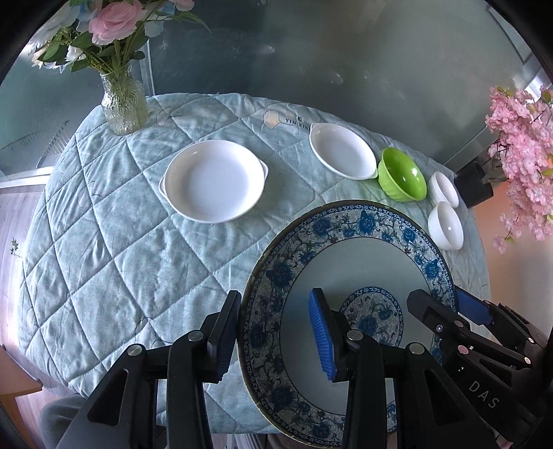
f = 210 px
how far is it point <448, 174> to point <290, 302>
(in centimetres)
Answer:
71.6 cm
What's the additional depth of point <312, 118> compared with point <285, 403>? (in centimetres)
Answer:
28.9 cm
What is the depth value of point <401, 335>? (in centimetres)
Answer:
13.1 cm
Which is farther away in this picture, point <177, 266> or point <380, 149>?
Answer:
point <380, 149>
